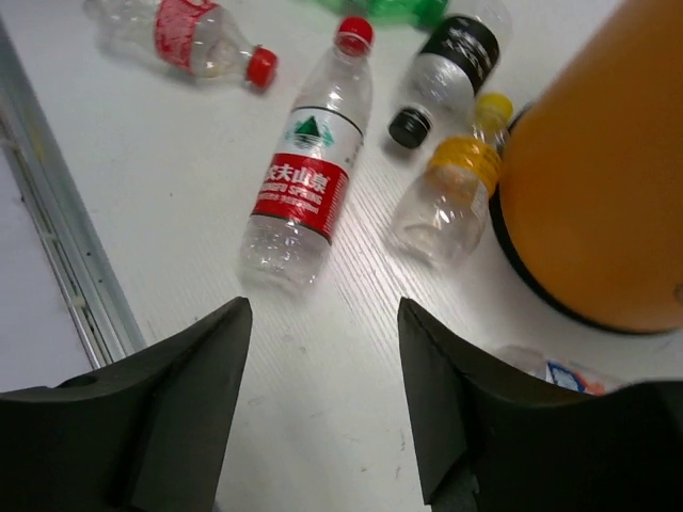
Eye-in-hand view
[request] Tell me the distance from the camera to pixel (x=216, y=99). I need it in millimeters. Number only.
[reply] 372
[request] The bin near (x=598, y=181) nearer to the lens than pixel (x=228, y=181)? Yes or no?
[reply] yes
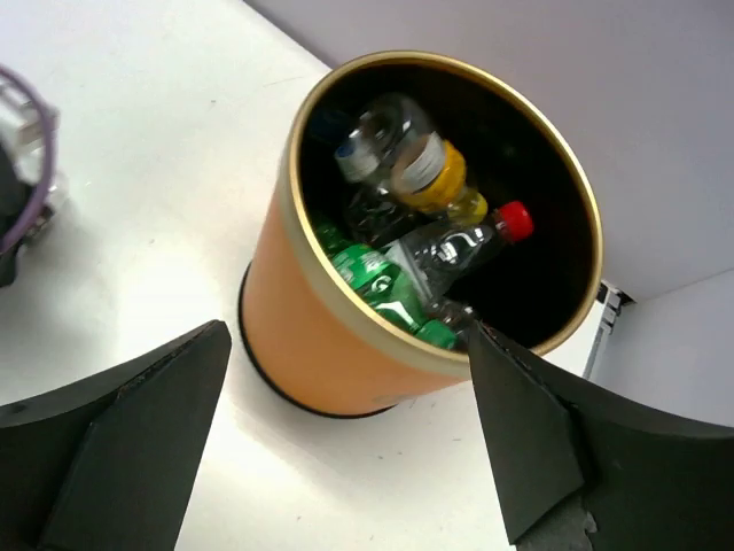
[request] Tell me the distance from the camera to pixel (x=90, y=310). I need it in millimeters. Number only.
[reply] 424
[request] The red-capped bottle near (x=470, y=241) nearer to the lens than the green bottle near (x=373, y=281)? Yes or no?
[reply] no
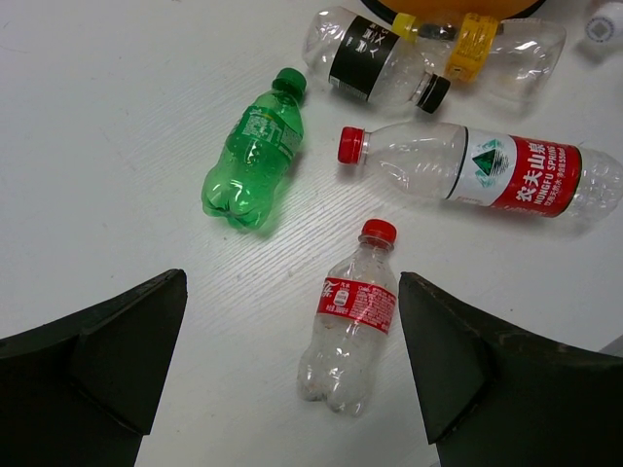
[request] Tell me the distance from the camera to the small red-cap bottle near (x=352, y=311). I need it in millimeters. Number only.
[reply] 292
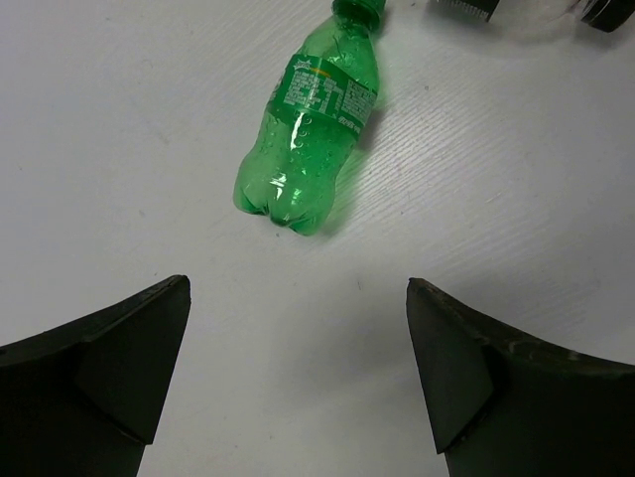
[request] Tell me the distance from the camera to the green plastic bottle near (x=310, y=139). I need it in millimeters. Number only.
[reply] 222
